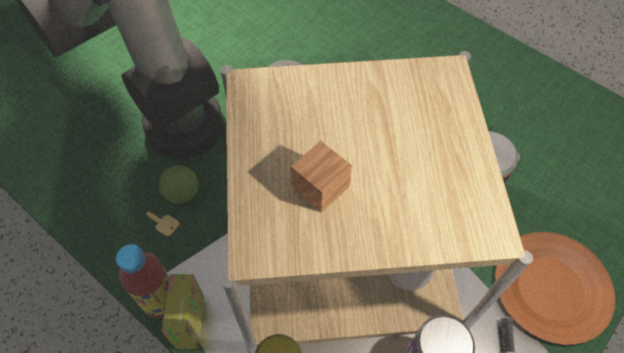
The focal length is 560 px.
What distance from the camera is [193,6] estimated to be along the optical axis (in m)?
1.066

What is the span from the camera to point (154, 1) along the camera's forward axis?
0.686 meters

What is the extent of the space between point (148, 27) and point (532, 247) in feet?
1.994

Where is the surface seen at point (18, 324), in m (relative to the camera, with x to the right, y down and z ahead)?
(-0.733, 0.371, 1.397)

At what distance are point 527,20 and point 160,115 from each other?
5.169 feet

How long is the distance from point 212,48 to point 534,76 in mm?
576

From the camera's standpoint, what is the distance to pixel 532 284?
2.573 ft

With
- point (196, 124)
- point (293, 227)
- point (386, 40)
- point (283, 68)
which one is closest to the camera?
point (293, 227)

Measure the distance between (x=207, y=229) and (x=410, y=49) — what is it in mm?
491

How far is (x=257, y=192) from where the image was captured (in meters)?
0.568

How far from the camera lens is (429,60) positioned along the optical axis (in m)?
0.660

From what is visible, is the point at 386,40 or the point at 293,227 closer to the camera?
the point at 293,227

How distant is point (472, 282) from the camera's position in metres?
0.790

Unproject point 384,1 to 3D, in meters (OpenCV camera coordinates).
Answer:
(0.140, -0.337, 1.076)

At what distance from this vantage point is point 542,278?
31.08 inches

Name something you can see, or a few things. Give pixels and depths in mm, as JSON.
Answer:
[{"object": "plate", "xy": [560, 290], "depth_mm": 780}, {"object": "cube", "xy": [321, 176], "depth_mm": 530}, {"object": "bottle", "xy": [143, 279], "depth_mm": 658}, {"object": "key", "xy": [165, 224], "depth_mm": 830}]

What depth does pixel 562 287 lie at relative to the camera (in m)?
0.782

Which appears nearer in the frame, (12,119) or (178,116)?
(178,116)
